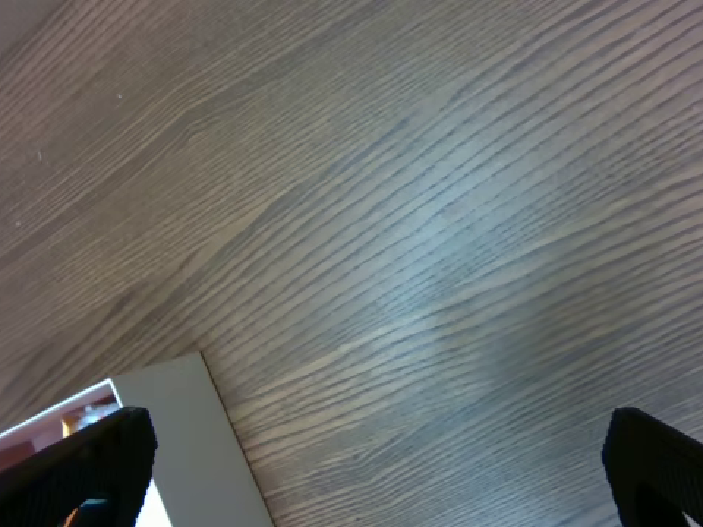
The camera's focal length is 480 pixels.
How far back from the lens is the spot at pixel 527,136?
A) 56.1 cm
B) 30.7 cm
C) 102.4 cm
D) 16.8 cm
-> B) 30.7 cm
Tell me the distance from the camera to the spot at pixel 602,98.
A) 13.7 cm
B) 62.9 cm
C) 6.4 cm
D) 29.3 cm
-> D) 29.3 cm
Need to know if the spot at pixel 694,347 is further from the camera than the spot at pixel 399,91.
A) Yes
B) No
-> B) No
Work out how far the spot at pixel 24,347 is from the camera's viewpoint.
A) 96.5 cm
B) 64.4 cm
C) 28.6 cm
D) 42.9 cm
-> D) 42.9 cm
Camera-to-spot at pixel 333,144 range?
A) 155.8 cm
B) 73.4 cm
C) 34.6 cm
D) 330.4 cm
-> C) 34.6 cm
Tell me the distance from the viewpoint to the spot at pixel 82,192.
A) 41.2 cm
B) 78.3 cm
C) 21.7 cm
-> A) 41.2 cm
